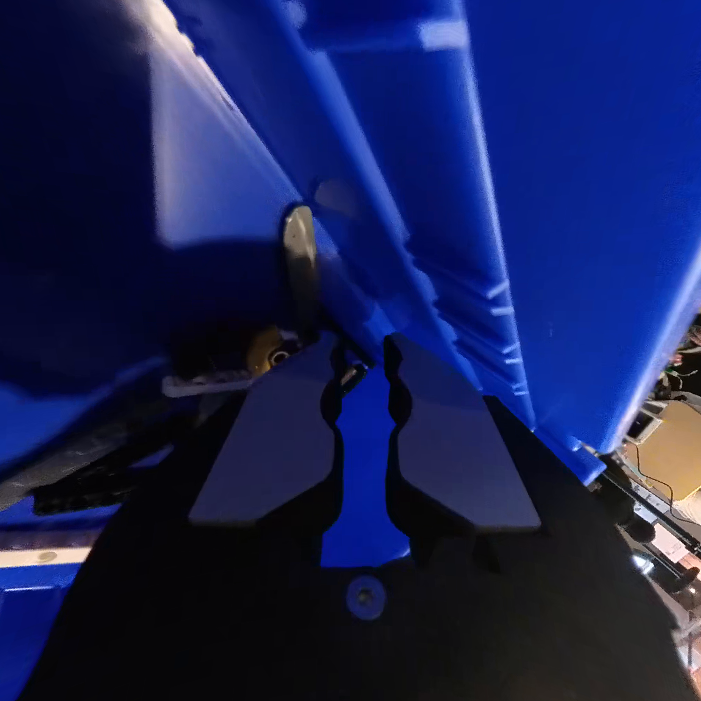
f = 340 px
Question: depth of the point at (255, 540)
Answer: I'd say 62 mm.

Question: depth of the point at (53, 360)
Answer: I'd say 101 mm.

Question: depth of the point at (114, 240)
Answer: I'd say 93 mm.

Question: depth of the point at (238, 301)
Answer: I'd say 120 mm.

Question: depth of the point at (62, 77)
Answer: I'd say 74 mm.

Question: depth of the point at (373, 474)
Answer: I'd say 151 mm.

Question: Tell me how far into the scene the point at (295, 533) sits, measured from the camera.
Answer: That's 69 mm.

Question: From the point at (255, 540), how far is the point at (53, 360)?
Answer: Around 84 mm, point to point.

